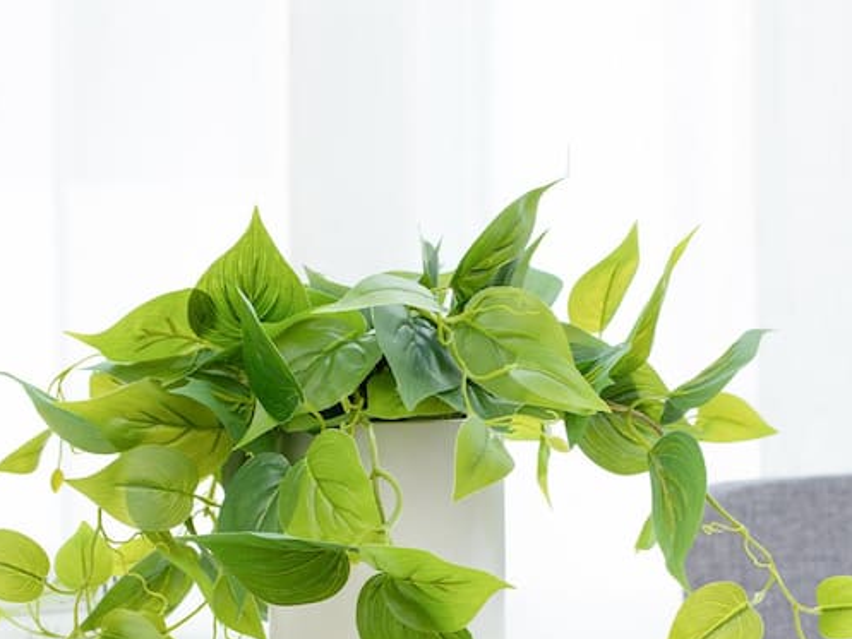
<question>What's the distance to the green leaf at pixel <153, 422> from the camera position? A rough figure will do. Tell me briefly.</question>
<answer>Roughly 1.2 m from the viewpoint.</answer>
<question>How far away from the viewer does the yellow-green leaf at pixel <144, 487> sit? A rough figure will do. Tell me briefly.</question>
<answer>About 1.2 m.</answer>
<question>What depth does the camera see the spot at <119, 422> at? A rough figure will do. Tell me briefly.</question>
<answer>Close to 1.2 m.</answer>
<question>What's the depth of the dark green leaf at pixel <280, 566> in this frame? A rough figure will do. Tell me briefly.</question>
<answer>That's 1.1 m.</answer>
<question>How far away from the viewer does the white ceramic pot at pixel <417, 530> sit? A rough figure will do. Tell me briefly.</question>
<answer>Maybe 1.3 m.</answer>
